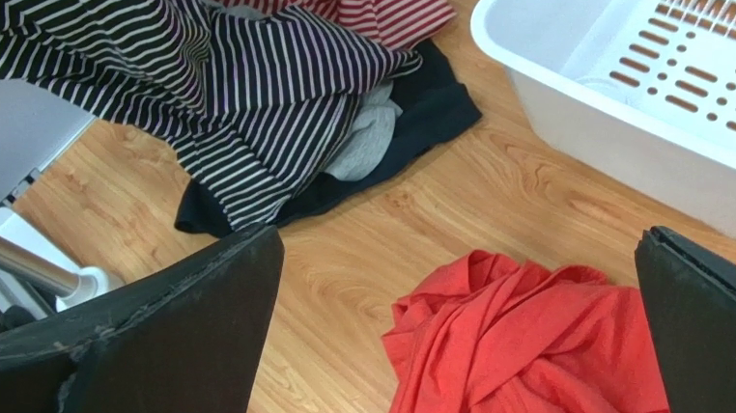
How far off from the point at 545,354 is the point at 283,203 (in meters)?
0.301

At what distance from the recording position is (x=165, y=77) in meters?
0.508

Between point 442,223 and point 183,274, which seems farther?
point 442,223

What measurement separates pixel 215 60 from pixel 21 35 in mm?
141

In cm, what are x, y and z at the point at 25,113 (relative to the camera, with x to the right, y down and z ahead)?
(-41.6, -11.7, 82.1)

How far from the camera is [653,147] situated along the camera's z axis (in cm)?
39.7

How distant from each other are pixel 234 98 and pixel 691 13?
0.436 meters

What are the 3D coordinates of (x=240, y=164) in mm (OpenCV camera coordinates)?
(-119, -41, 618)

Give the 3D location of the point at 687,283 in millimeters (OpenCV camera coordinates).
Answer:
(58, 14, 107)

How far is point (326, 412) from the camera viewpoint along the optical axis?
55.0cm

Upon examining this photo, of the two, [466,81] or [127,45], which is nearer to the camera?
[127,45]

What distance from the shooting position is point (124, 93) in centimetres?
57.7

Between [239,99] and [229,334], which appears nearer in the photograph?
[229,334]

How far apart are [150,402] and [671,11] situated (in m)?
0.611

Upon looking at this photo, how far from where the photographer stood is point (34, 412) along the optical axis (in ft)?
0.239

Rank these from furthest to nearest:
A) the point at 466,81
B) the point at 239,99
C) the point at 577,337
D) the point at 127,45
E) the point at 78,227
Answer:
the point at 78,227, the point at 466,81, the point at 239,99, the point at 127,45, the point at 577,337

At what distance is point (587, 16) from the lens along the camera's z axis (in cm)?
55.9

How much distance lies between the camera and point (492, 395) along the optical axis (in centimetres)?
45.1

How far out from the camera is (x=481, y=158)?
59.9 centimetres

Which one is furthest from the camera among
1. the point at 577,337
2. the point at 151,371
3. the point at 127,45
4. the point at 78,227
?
the point at 78,227

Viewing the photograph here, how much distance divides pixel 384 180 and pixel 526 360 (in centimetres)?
24.0

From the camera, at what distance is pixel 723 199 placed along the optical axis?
408 mm

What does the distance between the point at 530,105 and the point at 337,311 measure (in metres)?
0.255
